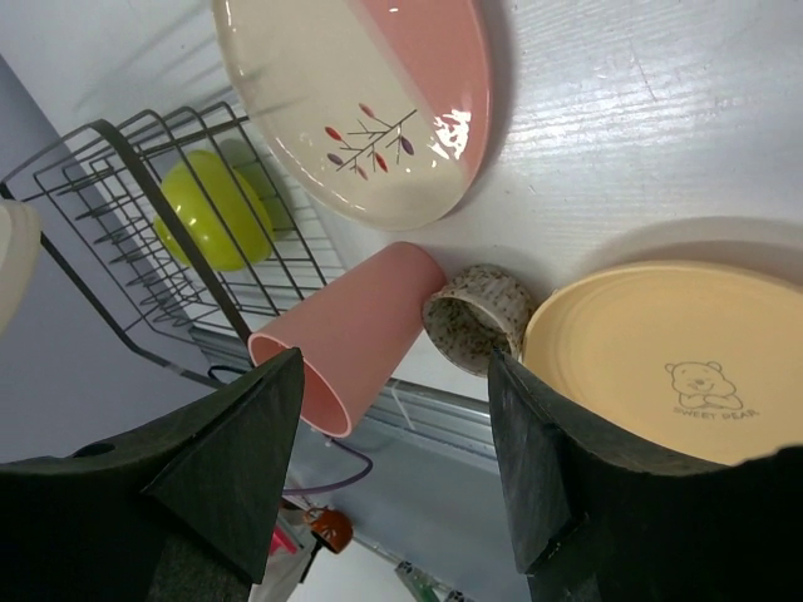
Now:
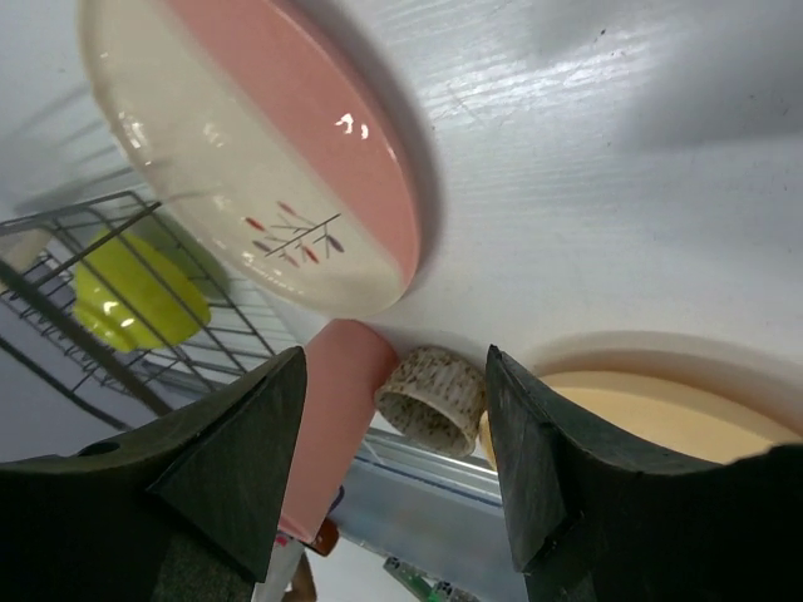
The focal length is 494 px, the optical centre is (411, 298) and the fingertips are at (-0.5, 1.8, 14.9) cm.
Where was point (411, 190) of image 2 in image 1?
[489, 67]
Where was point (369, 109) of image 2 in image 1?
out of view
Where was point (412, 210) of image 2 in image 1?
[487, 88]
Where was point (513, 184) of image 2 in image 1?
[585, 59]
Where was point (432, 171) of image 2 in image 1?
[508, 53]
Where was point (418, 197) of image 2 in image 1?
[492, 81]
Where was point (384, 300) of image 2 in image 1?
[445, 204]
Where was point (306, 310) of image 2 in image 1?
[365, 227]
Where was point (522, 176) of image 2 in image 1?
[595, 48]
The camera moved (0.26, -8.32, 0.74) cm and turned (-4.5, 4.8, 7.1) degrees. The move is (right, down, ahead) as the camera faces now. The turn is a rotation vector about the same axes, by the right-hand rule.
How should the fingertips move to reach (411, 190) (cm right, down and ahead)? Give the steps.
Match in image 1: (489, 67)
Lens distortion: small
With the camera's turn undone = (489, 67) rotated by (4.5, -4.8, -7.1) degrees = (417, 14)
Shift in y = 14 − 190 = -176 px
Pixels from centre = 14 − 298 = -284 px
Depth = (focal length × move down − pixels from centre × move ahead) ÷ shift = (494 × (-8.32) − (-284) × 0.74) ÷ (-176) = (-4110.08 − (-210.16)) ÷ (-176) = -3899.92 ÷ (-176) = 22.2 cm
Right of the camera = (x − centre x) × depth ÷ focal length = (411 − 411) × 22.2 ÷ 494 = 0.0 cm
Down from the camera = (y − centre y) × depth ÷ focal length = (190 − 298) × 22.2 ÷ 494 = -4.9 cm
Offset = (right, down, depth) − fingertips = (0.0, -4.9, 22.2) − (-0.5, 1.8, 14.9) = (0.5, -6.7, 7.3) cm
Would the fingertips close on that exact spot? no
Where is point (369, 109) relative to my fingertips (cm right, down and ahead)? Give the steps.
Match in image 1: out of view, so can't triangulate
Depth by eye ≈ 19.6 cm
Right of the camera = (x − centre x) × depth ÷ focal length = (369 − 411) × 19.6 ÷ 494 = -1.7 cm
Down from the camera = (y − centre y) × depth ÷ focal length = (109 − 298) × 19.6 ÷ 494 = -7.5 cm
Offset = (right, down, depth) − fingertips = (-1.7, -7.5, 19.6) − (-0.5, 1.8, 14.9) = (-1.2, -9.3, 4.7) cm
Would the fingertips close on that exact spot? no
